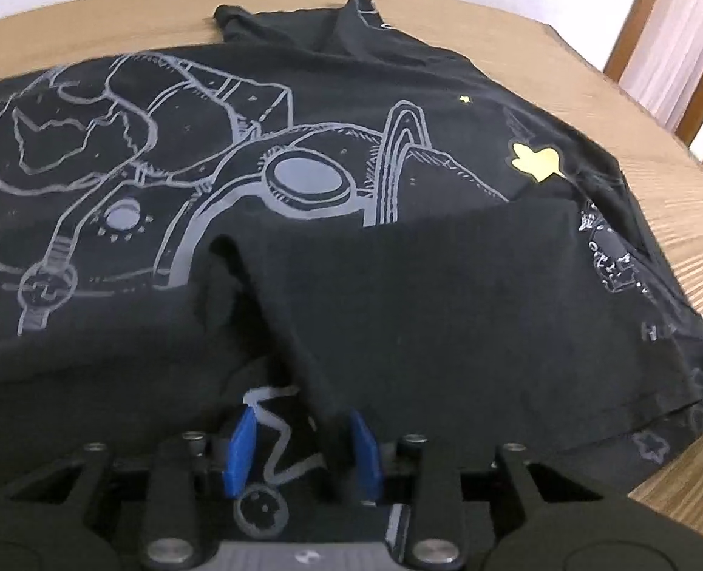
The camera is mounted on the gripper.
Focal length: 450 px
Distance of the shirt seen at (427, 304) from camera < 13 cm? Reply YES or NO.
NO
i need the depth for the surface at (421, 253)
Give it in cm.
Approximately 21.9 cm
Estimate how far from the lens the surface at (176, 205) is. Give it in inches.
Approximately 8.6 in
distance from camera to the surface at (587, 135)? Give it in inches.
Approximately 16.1 in
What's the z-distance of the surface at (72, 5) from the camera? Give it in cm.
Approximately 42.7 cm
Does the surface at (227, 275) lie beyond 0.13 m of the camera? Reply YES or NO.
YES
